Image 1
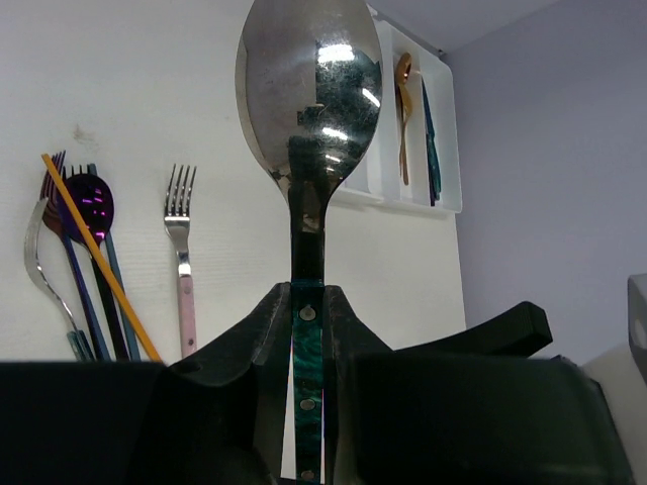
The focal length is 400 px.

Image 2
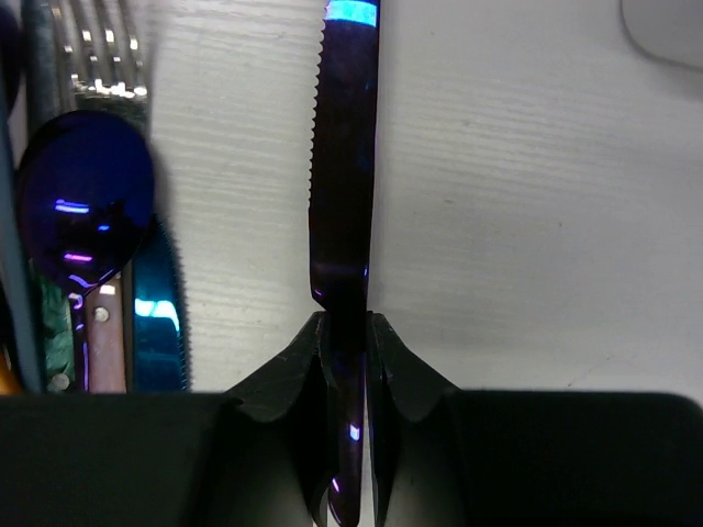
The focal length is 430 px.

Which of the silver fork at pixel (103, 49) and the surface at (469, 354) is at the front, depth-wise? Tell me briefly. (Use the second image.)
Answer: Looks like the silver fork at pixel (103, 49).
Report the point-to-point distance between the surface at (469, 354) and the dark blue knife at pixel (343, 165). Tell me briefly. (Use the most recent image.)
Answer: Roughly 85 mm.
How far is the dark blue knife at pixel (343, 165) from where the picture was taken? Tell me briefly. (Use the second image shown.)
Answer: It's roughly 134 mm from the lens.
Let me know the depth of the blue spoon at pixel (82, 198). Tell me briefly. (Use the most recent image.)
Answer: 128 mm from the camera.
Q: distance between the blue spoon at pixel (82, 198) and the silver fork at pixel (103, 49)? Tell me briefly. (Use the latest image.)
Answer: Straight line: 45 mm.
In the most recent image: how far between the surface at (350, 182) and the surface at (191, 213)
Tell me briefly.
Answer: Around 54 mm, point to point.
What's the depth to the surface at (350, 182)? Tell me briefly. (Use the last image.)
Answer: Looks like 135 mm.
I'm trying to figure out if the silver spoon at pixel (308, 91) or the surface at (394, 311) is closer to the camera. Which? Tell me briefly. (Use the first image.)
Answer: The silver spoon at pixel (308, 91), I think.
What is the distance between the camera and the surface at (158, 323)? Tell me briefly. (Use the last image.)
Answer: About 150 mm.
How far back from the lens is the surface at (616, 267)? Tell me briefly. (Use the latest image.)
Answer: That's 154 mm.
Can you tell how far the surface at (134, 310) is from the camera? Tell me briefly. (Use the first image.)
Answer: Around 324 mm.
